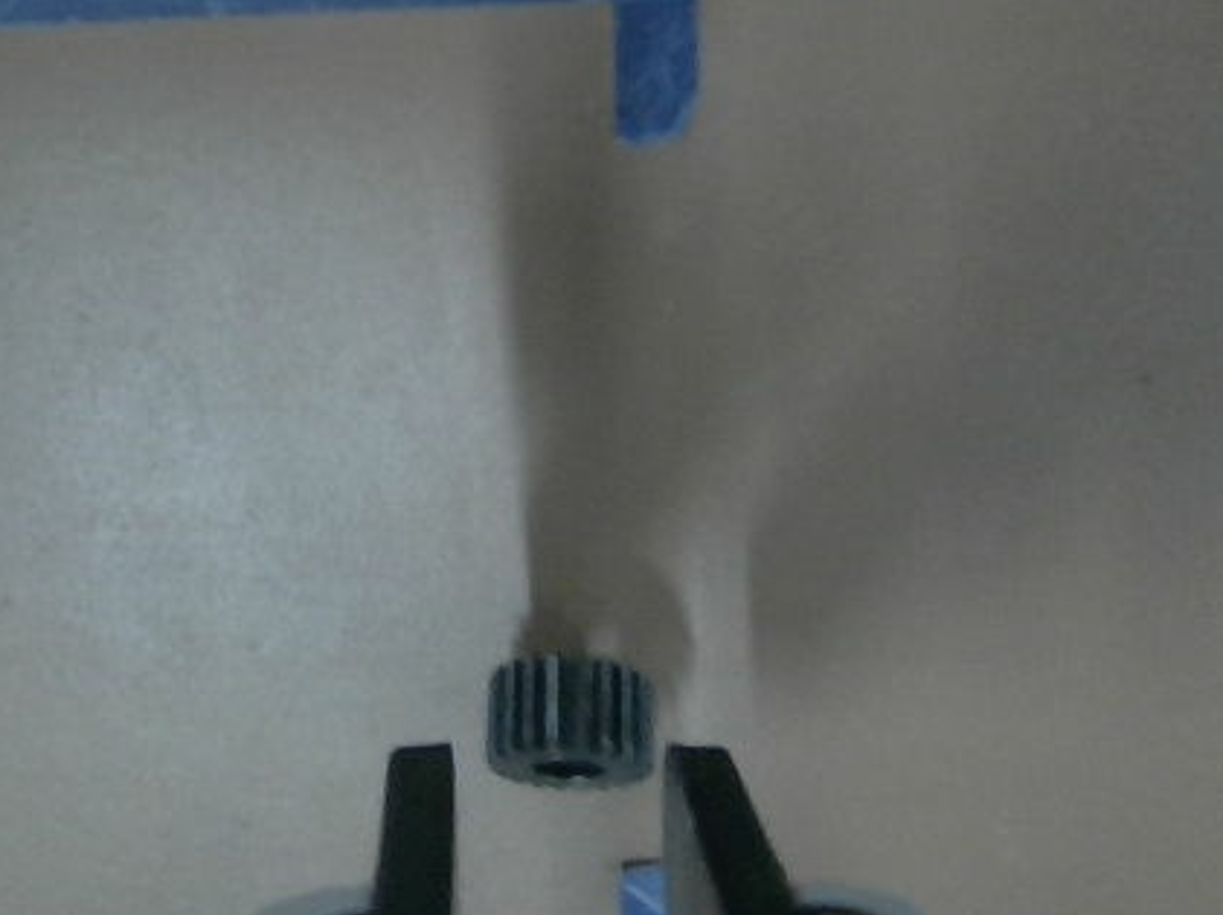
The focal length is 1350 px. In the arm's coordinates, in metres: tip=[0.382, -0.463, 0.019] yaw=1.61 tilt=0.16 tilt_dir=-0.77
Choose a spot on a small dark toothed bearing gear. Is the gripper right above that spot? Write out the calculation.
Small dark toothed bearing gear: at (570, 716)
Where the gripper would land: (558, 794)
Gap right in the picture ≈ 0.001 m
Gap up in the picture ≈ 0.012 m
Picture right, in the arm's axes = (cos(yaw), sin(yaw)) = (cos(1.61), sin(1.61)) = (-0.039, 0.999)
Picture up, in the arm's axes = (-sin(yaw), cos(yaw)) = (-0.999, -0.039)
Move = gap right × picture right + gap up × picture up = 0.001 × (-0.039, 0.999) + 0.012 × (-0.999, -0.039) = (-0.012, 0.001) m
Goal = tip + move = (0.382, -0.463) + (-0.012, 0.001) = (0.370, -0.462) m
Distance to move = √((-0.012)² + 0.001²) = 0.012 m
Lined up (within 0.02 m)? 0.012 < 0.02, so yes
